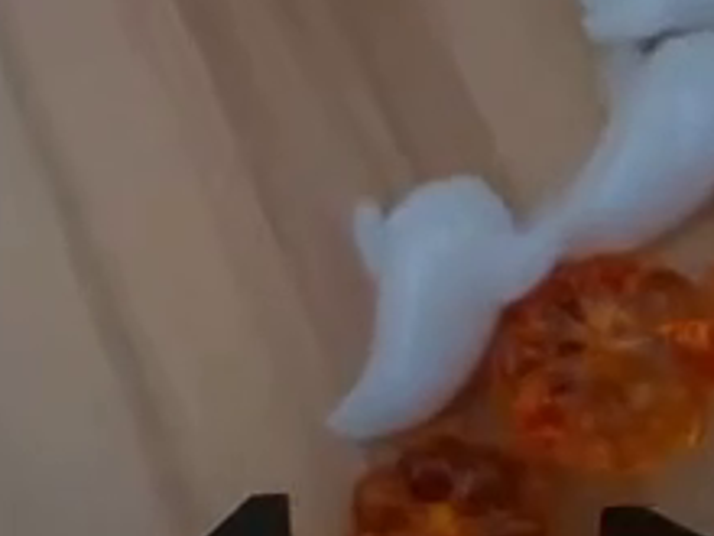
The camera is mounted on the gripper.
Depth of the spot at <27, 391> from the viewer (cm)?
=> 12.7 cm.
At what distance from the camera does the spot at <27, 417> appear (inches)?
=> Around 5.0 in.
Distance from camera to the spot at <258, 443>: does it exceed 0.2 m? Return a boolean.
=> False
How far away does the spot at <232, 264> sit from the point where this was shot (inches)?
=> 4.9 in from the camera.
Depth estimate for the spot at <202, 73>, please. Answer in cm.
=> About 12.8 cm from the camera.
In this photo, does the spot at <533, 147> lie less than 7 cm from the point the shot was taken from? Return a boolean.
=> False
